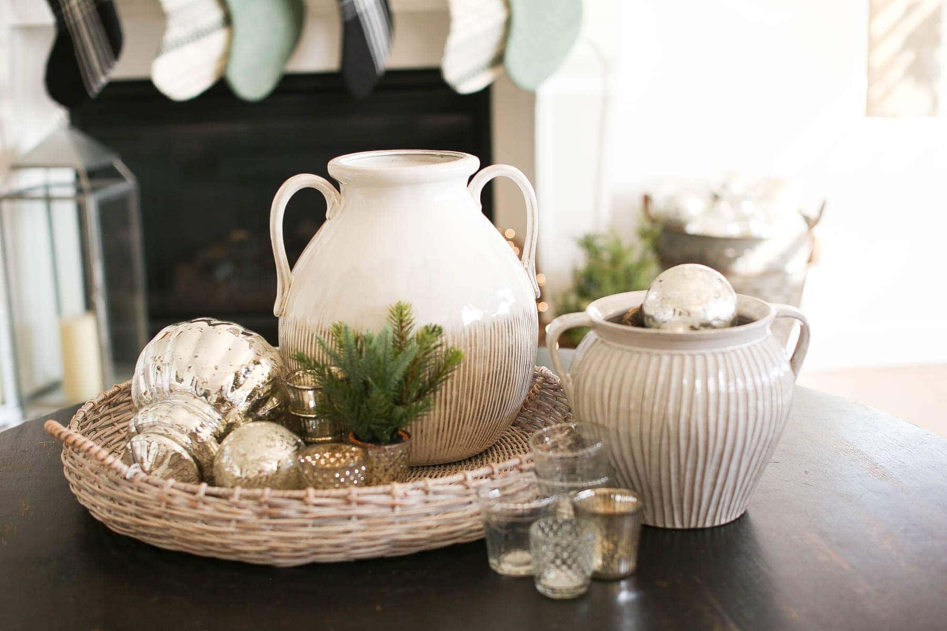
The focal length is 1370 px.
[INFO] distance between the clear glass votive holder at pixel x=511, y=523 and the white ceramic vase at pixel x=423, y=270 (centimetres): 24.2
[INFO] distance between the wicker basket tray at pixel x=291, y=511 and the galvanized metal bucket at pixel x=746, y=259 (centimetres): 156.9
[INFO] distance between the round silver ornament at pixel x=211, y=369 and the pine sprig at pixel x=381, y=374 (centimetres): 18.7
[INFO] distance between the spot at pixel x=509, y=141 and the spot at pixel x=943, y=227 (centimetres): 92.6
[INFO] distance between the spot at pixel x=544, y=444 and the spot at pixel x=417, y=303 (centimetres): 16.2
